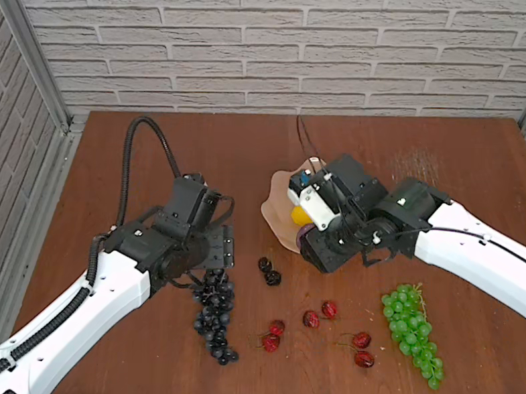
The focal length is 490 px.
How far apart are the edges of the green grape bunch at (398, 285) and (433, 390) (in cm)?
18.1
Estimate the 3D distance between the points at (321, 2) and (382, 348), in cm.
70.7
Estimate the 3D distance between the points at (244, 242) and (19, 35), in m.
0.66
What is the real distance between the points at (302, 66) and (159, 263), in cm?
73.7
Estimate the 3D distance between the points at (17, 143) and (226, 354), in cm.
64.8
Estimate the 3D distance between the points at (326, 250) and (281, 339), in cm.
26.8
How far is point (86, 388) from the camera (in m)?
0.83
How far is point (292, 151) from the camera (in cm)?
118.8
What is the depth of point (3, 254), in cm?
101.7
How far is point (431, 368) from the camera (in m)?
0.84
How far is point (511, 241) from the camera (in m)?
0.51
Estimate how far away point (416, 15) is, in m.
1.06
